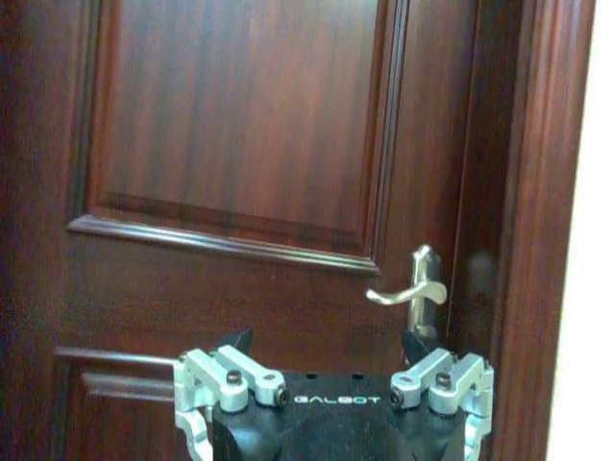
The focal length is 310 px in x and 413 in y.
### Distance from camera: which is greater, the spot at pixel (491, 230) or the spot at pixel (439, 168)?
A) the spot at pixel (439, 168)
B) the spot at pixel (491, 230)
A

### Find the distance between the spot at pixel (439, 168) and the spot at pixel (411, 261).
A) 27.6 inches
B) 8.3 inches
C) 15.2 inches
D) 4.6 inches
D

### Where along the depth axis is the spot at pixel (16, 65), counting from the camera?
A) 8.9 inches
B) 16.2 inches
B

